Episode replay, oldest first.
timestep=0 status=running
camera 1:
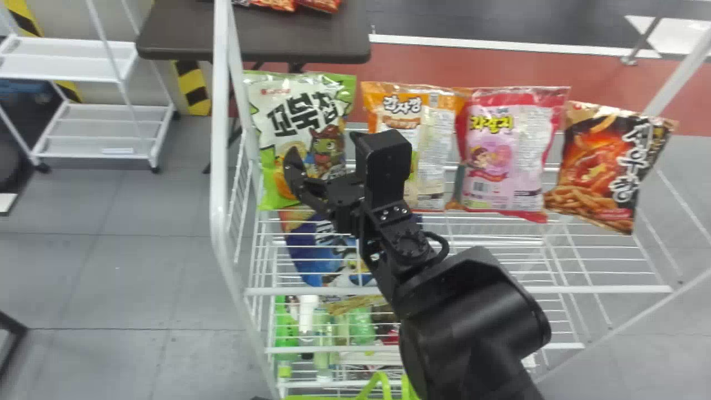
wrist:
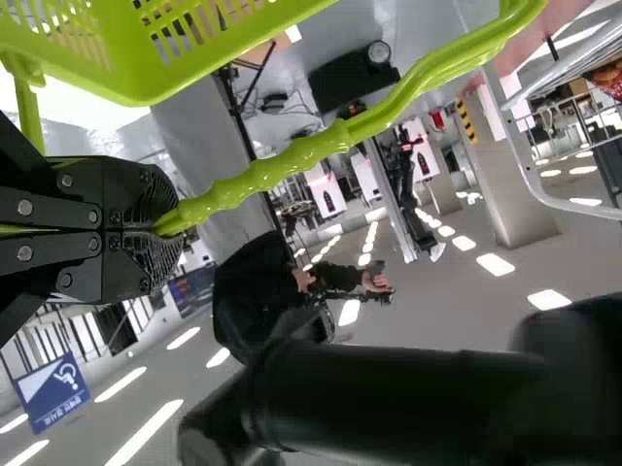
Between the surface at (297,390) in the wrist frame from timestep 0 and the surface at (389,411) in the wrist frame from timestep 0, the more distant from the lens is the surface at (297,390) in the wrist frame from timestep 0.
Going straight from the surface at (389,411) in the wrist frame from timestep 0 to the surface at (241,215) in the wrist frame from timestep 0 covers 53.8 inches.
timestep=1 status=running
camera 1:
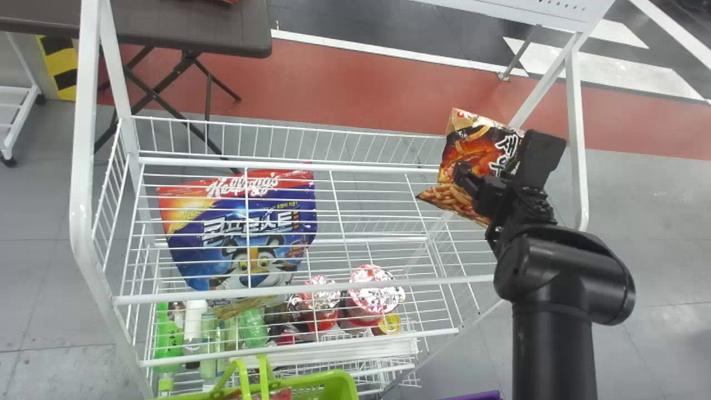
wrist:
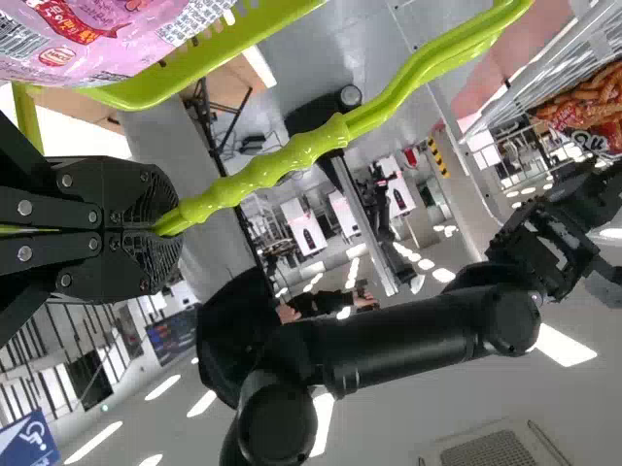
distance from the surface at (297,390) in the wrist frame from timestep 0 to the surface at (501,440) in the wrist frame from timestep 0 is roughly 5.1 inches
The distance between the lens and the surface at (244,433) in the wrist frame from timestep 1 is 13.4 inches.
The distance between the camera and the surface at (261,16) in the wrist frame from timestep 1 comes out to 13.0 inches.
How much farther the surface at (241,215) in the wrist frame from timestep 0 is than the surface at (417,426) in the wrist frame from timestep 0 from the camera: 52.2 inches.
